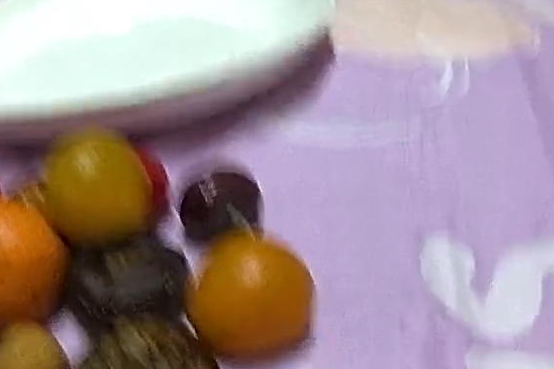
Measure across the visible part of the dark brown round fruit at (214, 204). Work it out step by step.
True size ≈ 3.0 cm
Edges: (179, 215), (259, 191)
Size in the image = √((259 - 179)² + (215 - 191)²) = 84 px
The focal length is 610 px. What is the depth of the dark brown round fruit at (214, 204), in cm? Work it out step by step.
Depth = focal length · true size / size in the image = 610 · 3.0 / 84 = 21.8 cm
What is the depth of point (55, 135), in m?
0.257
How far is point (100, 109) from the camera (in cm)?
24.2
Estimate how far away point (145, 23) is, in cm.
38.3
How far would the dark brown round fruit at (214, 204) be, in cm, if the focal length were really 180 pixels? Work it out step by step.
Depth = focal length · true size / size in the image = 180 · 3.0 / 84 = 6.4 cm
